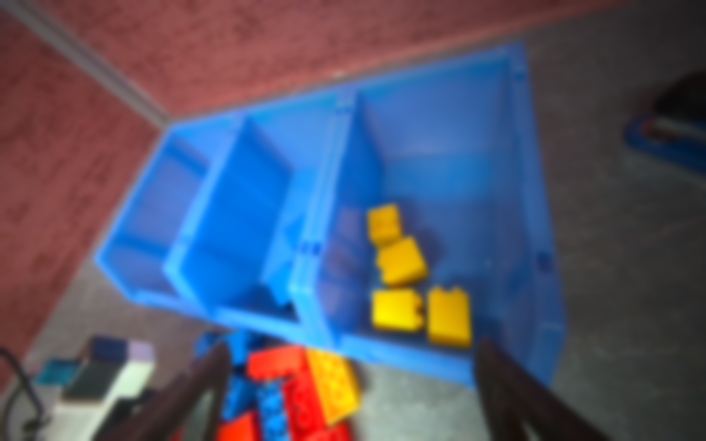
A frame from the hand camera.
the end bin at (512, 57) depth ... 19.7 centimetres
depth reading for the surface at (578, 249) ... 22.1 centimetres
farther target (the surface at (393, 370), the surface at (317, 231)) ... the surface at (393, 370)
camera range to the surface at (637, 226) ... 21.2 centimetres
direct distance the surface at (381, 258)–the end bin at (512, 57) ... 19.1 centimetres
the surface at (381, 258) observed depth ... 24.7 centimetres
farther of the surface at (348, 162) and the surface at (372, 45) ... the surface at (372, 45)
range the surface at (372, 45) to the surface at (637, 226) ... 42.3 centimetres
